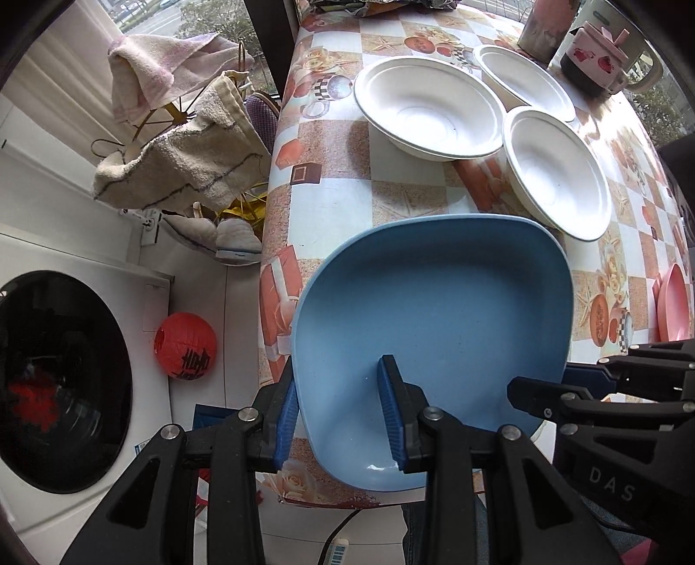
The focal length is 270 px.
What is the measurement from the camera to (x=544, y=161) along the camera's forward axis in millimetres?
191

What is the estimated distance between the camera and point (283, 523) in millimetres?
677

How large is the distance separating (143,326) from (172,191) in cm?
46.2

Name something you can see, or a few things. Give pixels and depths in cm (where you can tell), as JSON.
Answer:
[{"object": "white washing machine", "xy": [65, 370]}, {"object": "pink plate", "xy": [676, 304]}, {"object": "red paper lantern", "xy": [185, 346], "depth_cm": 58.3}, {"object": "worktop", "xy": [330, 196], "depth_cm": 19.5}]

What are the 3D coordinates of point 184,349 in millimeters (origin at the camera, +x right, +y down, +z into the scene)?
(-395, 134, 581)

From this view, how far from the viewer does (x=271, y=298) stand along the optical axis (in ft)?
0.641

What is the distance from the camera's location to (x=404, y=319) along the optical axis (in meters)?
0.125

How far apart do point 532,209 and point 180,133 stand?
386 millimetres

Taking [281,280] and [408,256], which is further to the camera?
[281,280]

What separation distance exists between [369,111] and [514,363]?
0.631 ft

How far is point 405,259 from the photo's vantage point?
0.383 feet

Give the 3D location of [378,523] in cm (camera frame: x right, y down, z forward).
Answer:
(12.8, 76.6, 65.6)

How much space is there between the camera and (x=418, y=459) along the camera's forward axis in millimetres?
65

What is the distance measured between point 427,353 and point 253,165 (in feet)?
1.307

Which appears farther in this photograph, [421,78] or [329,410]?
[421,78]

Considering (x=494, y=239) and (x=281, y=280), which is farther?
(x=281, y=280)

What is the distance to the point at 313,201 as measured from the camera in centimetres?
19.5

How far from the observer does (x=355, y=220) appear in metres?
0.193
